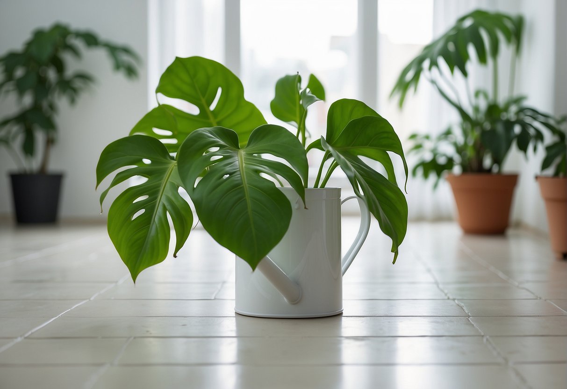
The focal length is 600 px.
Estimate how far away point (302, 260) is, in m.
1.252
